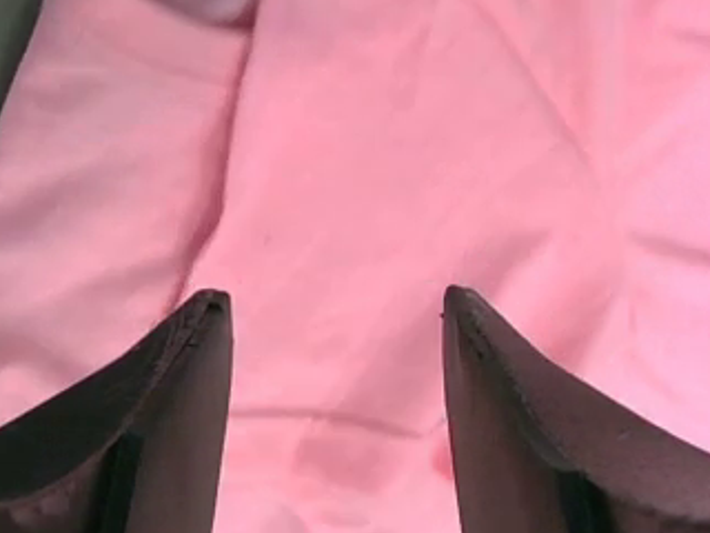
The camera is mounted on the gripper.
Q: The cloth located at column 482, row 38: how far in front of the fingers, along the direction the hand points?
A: approx. 124 mm
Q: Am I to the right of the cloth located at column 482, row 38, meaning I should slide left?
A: no
